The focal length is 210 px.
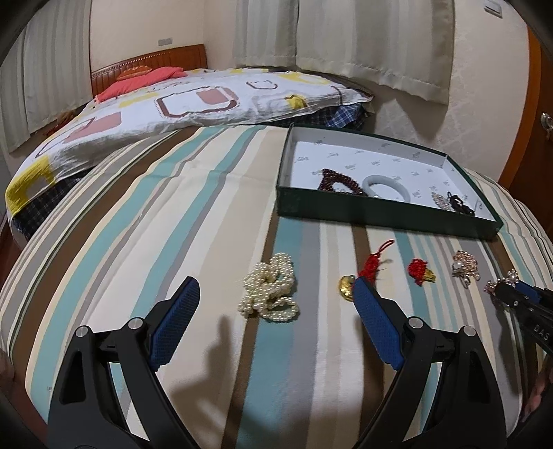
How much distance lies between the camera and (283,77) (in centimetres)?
82.0

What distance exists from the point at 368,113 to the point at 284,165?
90.0 centimetres

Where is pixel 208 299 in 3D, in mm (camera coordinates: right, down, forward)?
(-51, 57, 146)

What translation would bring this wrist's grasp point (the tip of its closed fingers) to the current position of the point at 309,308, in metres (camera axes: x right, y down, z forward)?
(0.024, 0.027, 0.014)

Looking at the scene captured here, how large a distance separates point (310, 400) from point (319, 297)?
7.8cm

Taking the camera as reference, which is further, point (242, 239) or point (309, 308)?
point (242, 239)

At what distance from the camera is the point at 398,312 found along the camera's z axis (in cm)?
7.5

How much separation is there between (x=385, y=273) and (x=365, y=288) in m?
0.09

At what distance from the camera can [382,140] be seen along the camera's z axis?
33.4cm

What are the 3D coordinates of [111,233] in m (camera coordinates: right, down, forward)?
(-0.185, 0.012, 0.186)

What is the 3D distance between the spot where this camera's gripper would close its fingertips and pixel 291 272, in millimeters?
26

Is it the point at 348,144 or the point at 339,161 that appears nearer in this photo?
the point at 339,161

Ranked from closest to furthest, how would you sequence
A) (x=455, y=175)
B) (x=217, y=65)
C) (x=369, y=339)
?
(x=369, y=339) < (x=455, y=175) < (x=217, y=65)

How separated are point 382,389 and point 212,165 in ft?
1.04

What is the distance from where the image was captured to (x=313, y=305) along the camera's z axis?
14.7cm

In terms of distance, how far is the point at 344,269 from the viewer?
170mm

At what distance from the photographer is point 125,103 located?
23.16 inches

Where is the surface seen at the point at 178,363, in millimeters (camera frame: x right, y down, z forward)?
(-65, 93, 107)

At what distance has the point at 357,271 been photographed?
0.553 ft

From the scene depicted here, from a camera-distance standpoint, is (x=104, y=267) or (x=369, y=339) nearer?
(x=369, y=339)

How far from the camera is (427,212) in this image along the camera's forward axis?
18.3 cm

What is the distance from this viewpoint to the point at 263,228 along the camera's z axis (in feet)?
0.67

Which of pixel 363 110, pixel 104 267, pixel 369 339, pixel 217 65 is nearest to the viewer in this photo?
pixel 369 339

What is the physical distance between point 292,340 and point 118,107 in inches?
35.12

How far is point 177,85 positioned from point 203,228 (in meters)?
1.04

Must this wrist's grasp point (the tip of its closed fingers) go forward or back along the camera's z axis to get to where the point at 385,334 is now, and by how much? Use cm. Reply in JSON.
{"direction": "back", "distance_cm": 6.1}

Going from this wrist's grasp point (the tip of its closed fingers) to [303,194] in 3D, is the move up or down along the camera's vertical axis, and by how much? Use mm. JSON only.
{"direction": "up", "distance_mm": 61}
